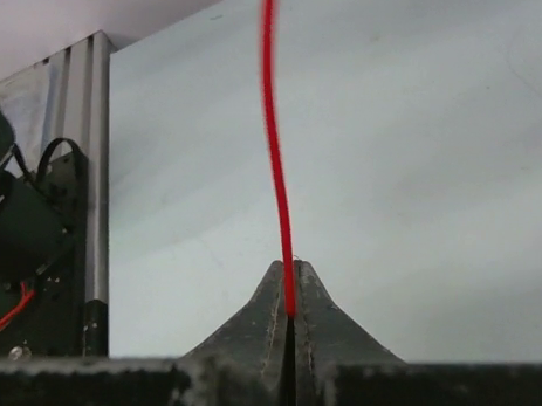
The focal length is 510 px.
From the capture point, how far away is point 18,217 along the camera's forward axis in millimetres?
324

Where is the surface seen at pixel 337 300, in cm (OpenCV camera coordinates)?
(3.6, 5.2, 27.0)

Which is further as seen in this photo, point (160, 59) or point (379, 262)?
point (160, 59)

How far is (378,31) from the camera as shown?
15.58 inches

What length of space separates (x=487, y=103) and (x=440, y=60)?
5.7cm

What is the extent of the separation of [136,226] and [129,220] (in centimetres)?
1.0

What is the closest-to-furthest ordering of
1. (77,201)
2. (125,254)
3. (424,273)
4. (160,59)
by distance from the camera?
(424,273)
(125,254)
(77,201)
(160,59)

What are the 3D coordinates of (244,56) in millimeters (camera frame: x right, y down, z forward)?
(-23, -128, 444)

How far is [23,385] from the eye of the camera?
34 mm

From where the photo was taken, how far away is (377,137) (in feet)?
1.079

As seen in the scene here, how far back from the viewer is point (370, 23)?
1.330 ft

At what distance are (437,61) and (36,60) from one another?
46.4cm

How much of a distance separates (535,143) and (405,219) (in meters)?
0.086

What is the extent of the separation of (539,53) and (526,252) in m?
0.151

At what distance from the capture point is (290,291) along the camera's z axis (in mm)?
114

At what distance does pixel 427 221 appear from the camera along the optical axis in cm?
27.7

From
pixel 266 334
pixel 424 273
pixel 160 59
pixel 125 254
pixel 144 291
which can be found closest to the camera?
pixel 266 334

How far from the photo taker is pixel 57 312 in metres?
0.328

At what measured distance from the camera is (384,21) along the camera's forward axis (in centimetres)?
40.1

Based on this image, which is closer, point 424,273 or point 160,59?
point 424,273

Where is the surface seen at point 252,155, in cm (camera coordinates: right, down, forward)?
(-1.3, -3.4, 36.3)

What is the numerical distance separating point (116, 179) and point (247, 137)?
114mm

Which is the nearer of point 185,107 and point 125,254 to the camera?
point 125,254
